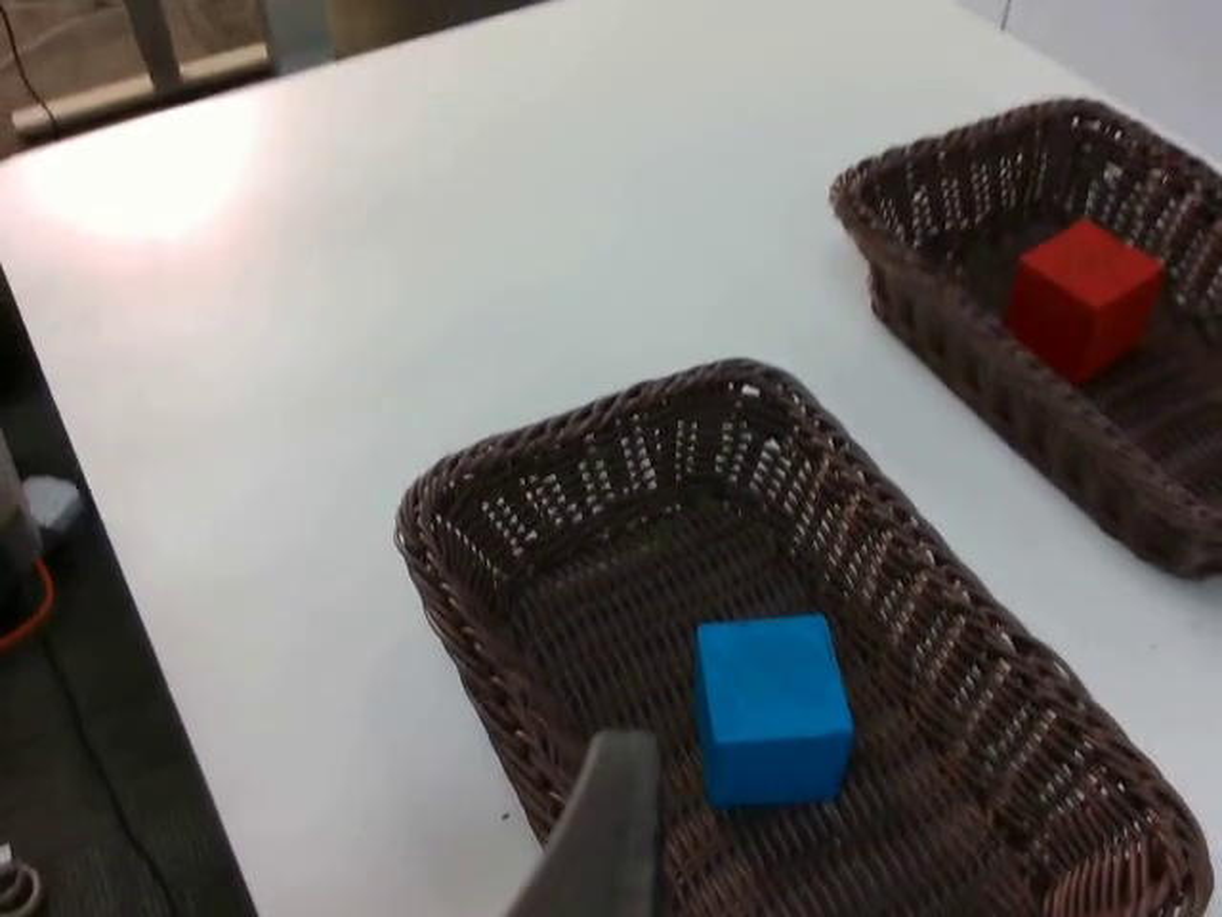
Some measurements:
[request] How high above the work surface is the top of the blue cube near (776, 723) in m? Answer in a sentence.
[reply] It reaches 0.064 meters.
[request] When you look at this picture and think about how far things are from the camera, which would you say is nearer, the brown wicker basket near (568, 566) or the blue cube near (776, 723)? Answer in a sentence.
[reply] The closer one is the blue cube.
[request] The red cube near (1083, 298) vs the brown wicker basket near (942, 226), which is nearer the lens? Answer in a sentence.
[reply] The red cube is closer to the camera.
